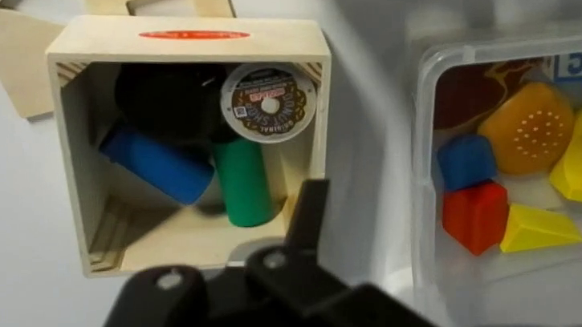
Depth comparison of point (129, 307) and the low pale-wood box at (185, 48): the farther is the low pale-wood box at (185, 48).
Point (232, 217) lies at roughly 15.1 inches from the camera.
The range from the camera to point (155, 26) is 13.0 inches.
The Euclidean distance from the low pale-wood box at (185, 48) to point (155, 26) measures 1.7 inches.
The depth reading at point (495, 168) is 15.1 inches.
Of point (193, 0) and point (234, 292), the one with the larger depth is point (193, 0).
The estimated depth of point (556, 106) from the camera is 14.6 inches.
